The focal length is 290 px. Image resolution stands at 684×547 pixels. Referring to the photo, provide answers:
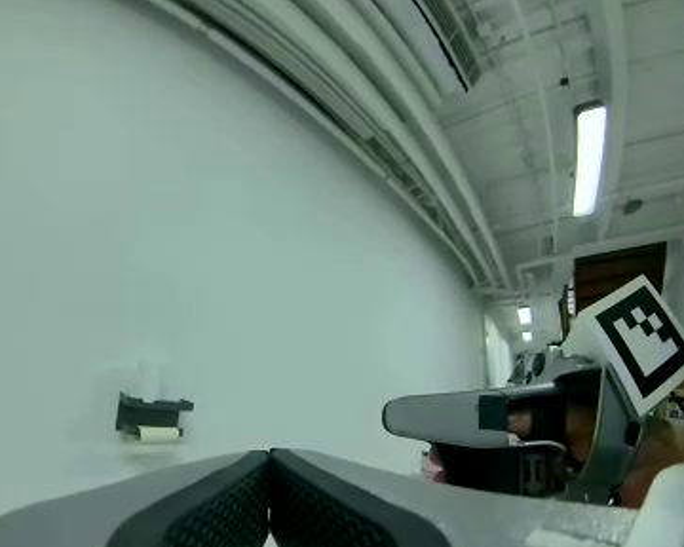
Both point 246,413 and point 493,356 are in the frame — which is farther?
point 493,356

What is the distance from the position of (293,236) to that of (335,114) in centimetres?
96.5

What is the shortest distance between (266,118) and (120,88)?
2.342 ft

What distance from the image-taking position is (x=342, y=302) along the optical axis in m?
1.475

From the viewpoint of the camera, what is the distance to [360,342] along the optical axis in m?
1.531

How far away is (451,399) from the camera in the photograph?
0.146m

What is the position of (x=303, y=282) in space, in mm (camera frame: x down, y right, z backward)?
(37, -169, -1253)

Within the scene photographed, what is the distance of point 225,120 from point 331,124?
68.0 centimetres

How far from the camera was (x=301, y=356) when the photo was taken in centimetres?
114.0

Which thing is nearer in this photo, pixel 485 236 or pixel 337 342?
pixel 337 342

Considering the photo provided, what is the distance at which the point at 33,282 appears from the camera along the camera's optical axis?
429 mm

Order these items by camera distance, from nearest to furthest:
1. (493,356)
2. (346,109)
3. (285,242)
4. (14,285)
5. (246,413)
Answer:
(14,285), (246,413), (285,242), (346,109), (493,356)

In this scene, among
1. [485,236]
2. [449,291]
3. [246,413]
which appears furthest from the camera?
[449,291]

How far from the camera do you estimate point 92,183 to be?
595 millimetres

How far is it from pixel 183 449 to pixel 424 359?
2007 mm

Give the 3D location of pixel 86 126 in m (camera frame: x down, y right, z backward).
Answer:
(-0.474, -0.726, -0.598)

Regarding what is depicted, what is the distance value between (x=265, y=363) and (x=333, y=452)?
1.958ft

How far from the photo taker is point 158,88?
837 mm

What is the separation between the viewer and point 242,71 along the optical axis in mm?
1251

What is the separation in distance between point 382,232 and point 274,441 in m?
1.560

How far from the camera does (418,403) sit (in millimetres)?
150

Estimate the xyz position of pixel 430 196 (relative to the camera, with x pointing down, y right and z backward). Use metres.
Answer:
(-0.653, 0.759, -2.468)

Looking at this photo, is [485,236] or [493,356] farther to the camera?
[493,356]
